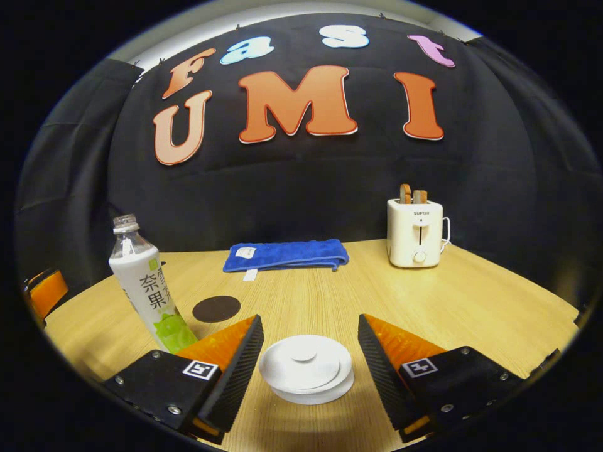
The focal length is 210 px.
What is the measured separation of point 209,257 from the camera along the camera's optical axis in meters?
0.653

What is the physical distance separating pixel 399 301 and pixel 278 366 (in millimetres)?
262

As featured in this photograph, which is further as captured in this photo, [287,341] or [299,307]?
[299,307]

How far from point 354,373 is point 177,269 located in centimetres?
59.3

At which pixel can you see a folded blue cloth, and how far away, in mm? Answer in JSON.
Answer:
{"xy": [286, 255], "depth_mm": 555}

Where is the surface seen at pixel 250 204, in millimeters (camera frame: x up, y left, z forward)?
(83, 171, 657)

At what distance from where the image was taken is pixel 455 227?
611 mm

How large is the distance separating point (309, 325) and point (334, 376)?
16.1cm

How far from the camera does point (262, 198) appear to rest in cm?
64.8

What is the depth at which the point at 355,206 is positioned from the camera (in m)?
0.640

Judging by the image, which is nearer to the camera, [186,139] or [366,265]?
[366,265]

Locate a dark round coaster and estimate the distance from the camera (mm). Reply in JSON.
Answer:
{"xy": [216, 308], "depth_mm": 327}

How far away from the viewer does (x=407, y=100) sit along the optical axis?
1.604 ft

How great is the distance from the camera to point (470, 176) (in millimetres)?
542

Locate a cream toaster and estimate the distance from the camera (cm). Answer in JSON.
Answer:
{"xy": [416, 232], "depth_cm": 40.3}

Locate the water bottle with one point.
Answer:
(146,290)

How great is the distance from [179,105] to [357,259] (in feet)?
2.904

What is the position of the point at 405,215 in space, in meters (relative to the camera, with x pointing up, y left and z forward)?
(0.028, -0.233, 0.411)

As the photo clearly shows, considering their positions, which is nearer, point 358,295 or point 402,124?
point 358,295

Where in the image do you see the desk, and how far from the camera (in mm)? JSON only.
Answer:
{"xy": [469, 301], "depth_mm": 234}

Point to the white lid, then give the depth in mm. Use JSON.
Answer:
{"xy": [303, 361], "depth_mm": 129}

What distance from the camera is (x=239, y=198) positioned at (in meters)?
0.650

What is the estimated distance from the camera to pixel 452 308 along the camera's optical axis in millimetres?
235
